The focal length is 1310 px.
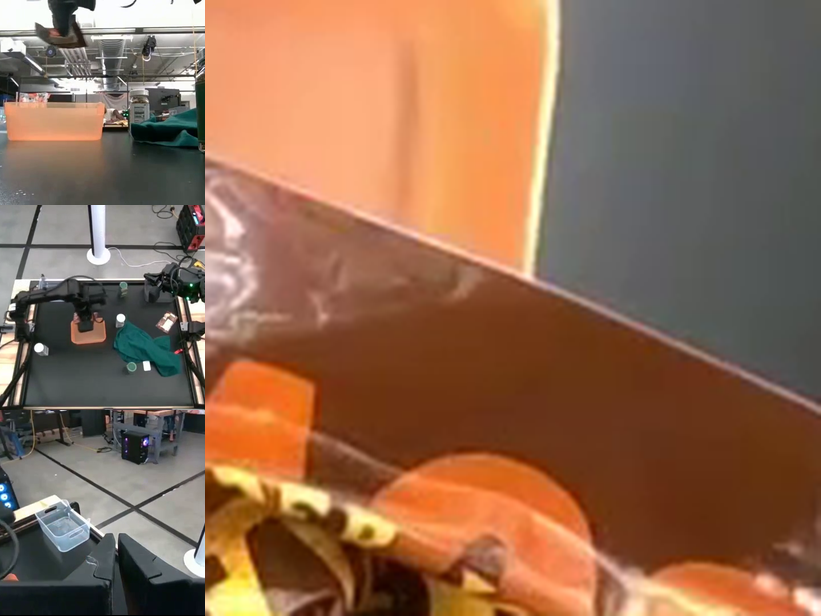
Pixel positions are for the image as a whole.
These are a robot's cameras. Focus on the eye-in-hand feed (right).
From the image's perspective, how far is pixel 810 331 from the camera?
0.35 m

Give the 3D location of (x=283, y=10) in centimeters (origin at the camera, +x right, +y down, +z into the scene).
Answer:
(-4.8, -6.2, 27.5)

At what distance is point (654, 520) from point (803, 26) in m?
0.27

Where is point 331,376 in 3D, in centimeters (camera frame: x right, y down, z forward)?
(-1.3, 0.5, 9.5)

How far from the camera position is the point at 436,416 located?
0.10m

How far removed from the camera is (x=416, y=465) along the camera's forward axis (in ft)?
0.31

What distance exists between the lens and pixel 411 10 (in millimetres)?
273

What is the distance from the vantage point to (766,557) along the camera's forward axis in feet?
0.32

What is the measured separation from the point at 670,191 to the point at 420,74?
75mm

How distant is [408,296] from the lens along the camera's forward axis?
9.6 centimetres

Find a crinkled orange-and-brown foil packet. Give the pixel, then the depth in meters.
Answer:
(423, 485), 0.093 meters

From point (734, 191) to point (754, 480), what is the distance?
250mm

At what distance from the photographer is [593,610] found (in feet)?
0.31

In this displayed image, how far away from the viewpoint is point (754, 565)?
0.321 feet
